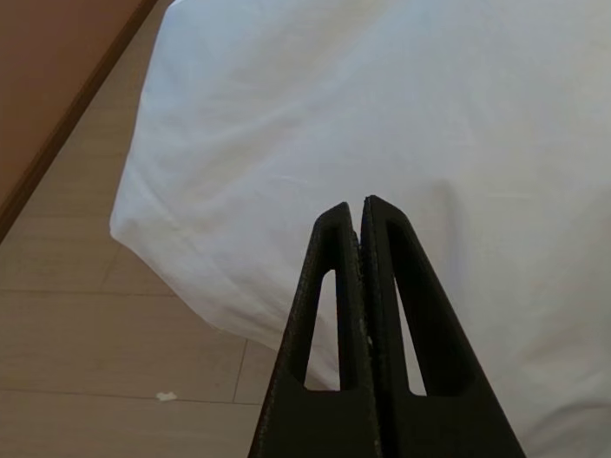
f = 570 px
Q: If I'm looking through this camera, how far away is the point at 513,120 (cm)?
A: The depth is 24.9 cm.
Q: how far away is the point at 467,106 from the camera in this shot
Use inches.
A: Maybe 10.1 in.
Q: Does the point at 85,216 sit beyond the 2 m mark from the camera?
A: No
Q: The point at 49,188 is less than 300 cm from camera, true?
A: Yes
